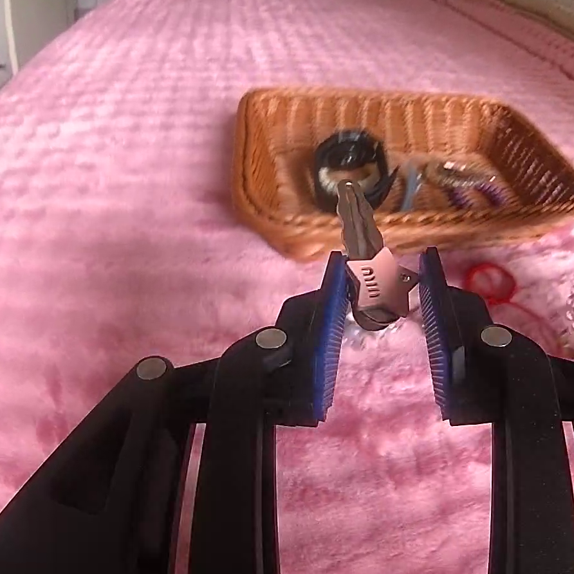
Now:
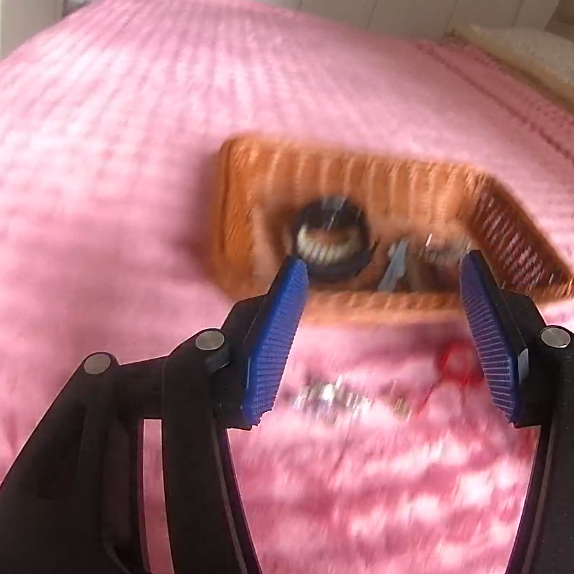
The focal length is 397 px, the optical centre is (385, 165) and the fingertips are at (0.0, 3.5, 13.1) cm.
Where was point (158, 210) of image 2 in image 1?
[187, 169]
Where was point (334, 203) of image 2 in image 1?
[351, 137]
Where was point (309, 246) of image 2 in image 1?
[332, 184]
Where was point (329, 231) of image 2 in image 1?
[350, 168]
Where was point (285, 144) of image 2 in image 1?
[302, 93]
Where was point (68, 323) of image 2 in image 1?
[108, 279]
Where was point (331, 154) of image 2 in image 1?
[346, 97]
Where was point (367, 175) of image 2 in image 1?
[384, 114]
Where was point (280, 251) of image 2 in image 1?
[305, 189]
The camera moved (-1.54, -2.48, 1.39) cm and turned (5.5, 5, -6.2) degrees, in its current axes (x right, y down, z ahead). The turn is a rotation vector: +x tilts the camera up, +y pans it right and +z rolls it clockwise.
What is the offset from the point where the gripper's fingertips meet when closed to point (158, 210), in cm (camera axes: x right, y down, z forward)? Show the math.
In image 1: (187, 169)
Lens distortion: too large to triangulate
Estimated depth ≈ 29.1 cm
Right of the camera ≈ -19.0 cm
Down from the camera ≈ 3.8 cm
Offset = (right, down, depth) − fingertips = (-19.0, 3.8, 29.1) − (0.0, 3.5, 13.1) = (-19.0, 0.3, 16.0) cm
Between the fingers? no
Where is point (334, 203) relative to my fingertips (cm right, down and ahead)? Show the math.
In image 1: (351, 137)
Lens distortion: small
Without the rotation = (351, 137) rotated by (-5.5, -5, 6.2) degrees = (317, 170)
Parallax in y = 170 − 203 = -33 px
Pixels from centre = 170 − 165 = 5 px
Depth = (focal length × move down − pixels from centre × move ahead) / parallax = (397 × (-2.48) − 5 × 1.39) / (-33) = (-984.56 − 6.95) / (-33) = -991.51 / (-33) = 30.0 cm
Right of the camera = (x − centre x) × depth / focal length = (334 − 385) × 30.0 / 397 = -3.9 cm
Down from the camera = (y − centre y) × depth / focal length = (203 − 165) × 30.0 / 397 = 2.9 cm
Offset = (right, down, depth) − fingertips = (-3.9, 2.9, 30.0) − (0.0, 3.5, 13.1) = (-3.9, -0.6, 16.9) cm
Between the fingers? no
